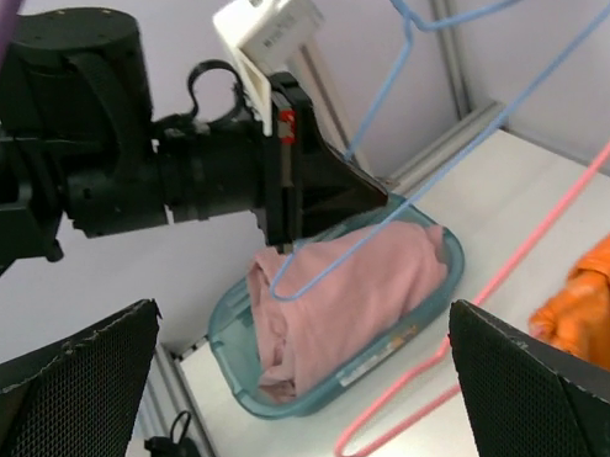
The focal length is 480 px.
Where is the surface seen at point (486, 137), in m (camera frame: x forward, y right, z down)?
(0.874, 0.329, -0.165)

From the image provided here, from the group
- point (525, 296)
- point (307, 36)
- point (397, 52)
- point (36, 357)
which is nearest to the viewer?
point (36, 357)

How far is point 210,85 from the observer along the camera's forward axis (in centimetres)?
66.6

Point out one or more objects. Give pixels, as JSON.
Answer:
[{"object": "pink hanger", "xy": [528, 246]}]

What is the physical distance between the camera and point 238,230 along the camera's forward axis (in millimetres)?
814

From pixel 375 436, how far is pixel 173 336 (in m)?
0.423

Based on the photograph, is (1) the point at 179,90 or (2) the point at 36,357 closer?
(2) the point at 36,357

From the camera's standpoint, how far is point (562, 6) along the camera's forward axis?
0.624 metres

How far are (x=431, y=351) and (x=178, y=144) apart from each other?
0.493 meters

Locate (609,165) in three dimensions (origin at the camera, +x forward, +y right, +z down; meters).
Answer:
(0.726, 0.464, -0.096)

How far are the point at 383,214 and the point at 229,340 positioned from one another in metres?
0.313

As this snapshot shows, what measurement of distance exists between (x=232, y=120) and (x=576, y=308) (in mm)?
238

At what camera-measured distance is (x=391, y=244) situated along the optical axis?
623mm

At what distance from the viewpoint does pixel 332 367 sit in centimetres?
59.6

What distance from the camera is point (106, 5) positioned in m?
0.573

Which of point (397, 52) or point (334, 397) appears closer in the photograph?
point (334, 397)

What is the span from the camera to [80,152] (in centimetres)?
25.1

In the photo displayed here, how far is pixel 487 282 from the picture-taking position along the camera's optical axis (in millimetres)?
684
